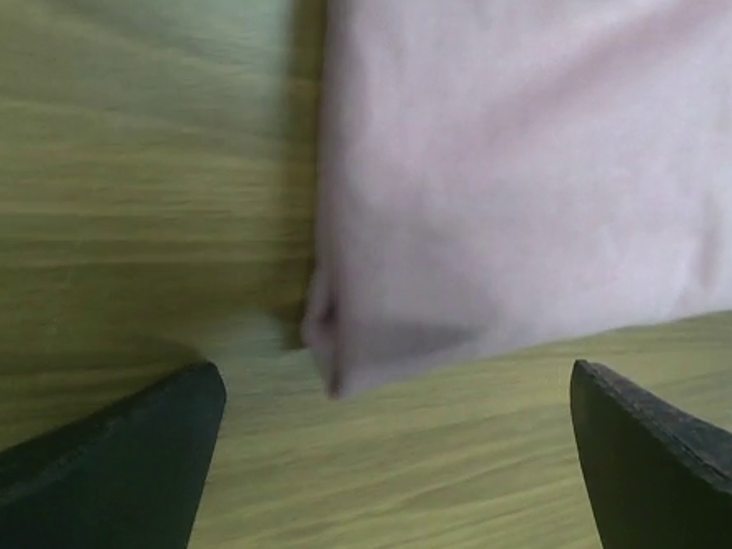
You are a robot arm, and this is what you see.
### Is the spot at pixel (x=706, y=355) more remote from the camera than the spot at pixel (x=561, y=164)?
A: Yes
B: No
A

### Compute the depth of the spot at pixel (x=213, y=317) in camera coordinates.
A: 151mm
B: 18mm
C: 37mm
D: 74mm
A

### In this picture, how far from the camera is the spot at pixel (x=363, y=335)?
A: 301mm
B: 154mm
B

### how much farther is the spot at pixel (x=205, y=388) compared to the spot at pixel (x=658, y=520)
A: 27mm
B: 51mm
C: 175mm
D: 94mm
B

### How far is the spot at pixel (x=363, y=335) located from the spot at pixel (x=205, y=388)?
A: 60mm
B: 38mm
B

